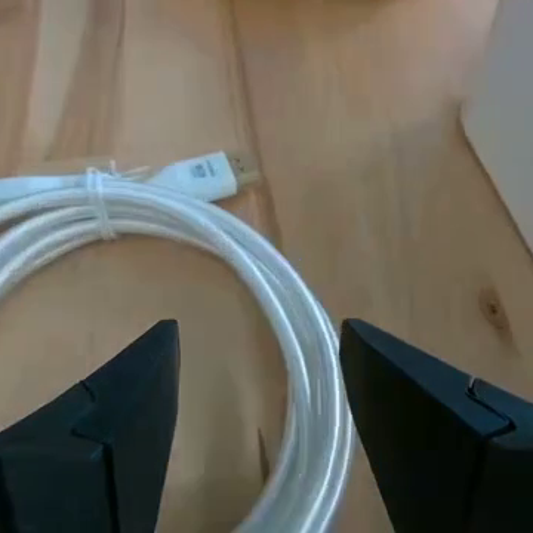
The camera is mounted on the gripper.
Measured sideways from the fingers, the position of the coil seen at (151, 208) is 3.7 cm left.
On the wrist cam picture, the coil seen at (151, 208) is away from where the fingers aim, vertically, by 1.4 cm up.
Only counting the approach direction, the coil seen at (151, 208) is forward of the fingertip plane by 7.2 cm.
